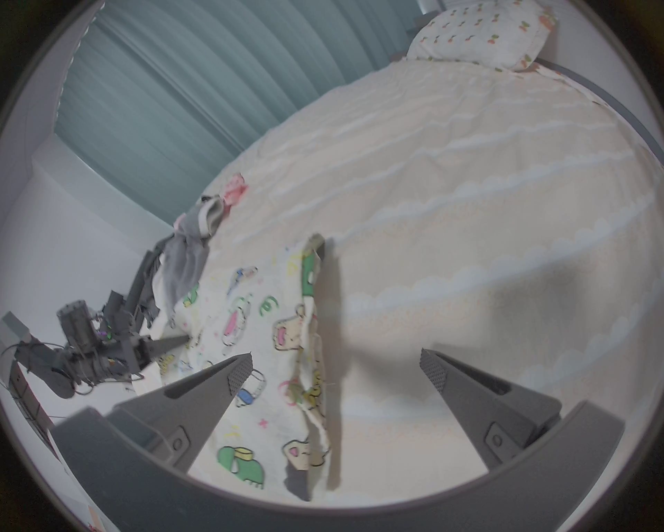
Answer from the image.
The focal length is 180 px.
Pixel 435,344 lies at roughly 10.0 cm from the camera.
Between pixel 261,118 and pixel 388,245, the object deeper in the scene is pixel 261,118.
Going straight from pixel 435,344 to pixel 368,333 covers 4.7 cm.
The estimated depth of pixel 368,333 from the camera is 12.5 cm.
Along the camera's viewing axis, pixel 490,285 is 9.5 cm out.
